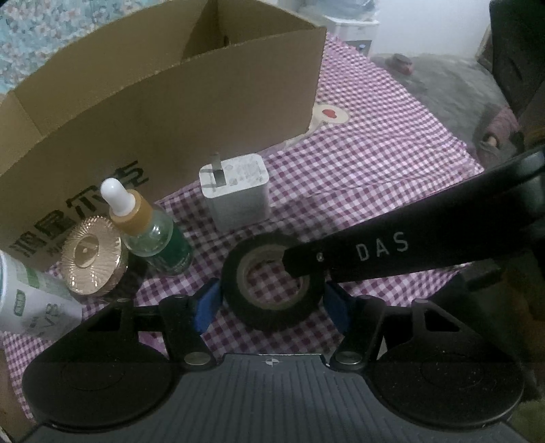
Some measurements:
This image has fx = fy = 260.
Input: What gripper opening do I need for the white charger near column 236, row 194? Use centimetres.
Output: 3.9 cm
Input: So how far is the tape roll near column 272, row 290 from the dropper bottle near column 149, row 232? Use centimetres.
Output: 8.3 cm
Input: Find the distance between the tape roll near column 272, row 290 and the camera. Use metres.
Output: 0.159 m
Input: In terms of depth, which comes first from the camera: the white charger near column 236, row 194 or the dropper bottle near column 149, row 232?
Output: the dropper bottle
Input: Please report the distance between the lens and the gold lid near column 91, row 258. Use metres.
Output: 0.130 m
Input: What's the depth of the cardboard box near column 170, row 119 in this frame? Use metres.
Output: 0.139 m
